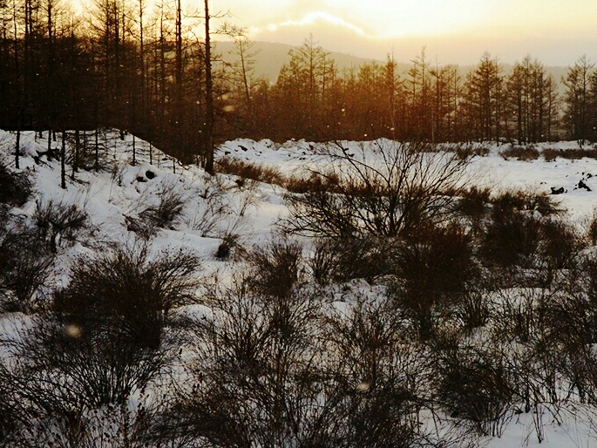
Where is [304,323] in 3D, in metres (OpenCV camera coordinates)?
(0.15, 1.40, 8.42)

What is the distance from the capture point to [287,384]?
21.0 feet

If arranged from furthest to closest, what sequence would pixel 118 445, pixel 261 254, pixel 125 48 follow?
pixel 125 48 > pixel 261 254 > pixel 118 445

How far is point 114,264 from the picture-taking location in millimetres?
11065

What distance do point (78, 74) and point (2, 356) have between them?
1840 cm

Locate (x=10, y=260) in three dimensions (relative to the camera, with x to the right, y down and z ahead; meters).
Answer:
(-5.40, 0.72, 13.13)

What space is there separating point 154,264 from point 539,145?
51308mm

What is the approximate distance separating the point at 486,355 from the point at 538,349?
2.50 ft

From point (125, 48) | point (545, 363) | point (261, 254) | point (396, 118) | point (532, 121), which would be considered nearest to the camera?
point (545, 363)

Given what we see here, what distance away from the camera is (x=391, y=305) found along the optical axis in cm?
953

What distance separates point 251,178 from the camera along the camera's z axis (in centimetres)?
2618

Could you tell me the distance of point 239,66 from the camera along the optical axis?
52077mm

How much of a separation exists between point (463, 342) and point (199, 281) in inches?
233

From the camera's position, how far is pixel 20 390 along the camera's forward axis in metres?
6.36

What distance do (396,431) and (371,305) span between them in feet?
15.5

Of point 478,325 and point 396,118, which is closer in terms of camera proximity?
point 478,325

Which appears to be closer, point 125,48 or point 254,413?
point 254,413

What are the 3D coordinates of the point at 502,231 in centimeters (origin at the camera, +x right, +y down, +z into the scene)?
(509, 19, 1395)

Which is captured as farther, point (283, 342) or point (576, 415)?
point (283, 342)

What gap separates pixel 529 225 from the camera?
14779 millimetres

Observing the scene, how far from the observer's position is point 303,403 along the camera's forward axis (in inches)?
230

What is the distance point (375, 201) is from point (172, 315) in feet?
23.5

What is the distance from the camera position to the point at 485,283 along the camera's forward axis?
10307mm
